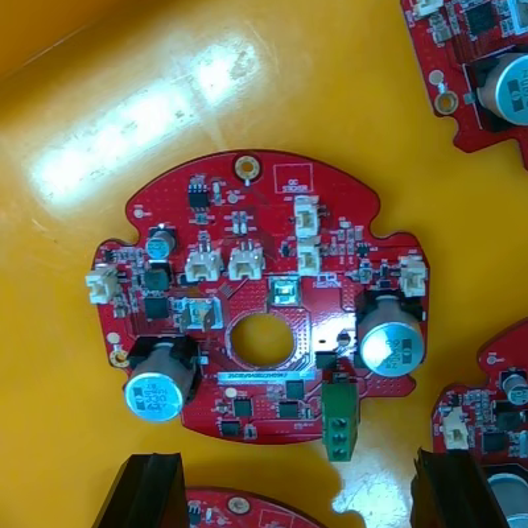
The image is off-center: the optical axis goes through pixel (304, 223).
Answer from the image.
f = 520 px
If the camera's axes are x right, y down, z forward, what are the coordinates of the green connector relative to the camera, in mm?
10, 50, 141
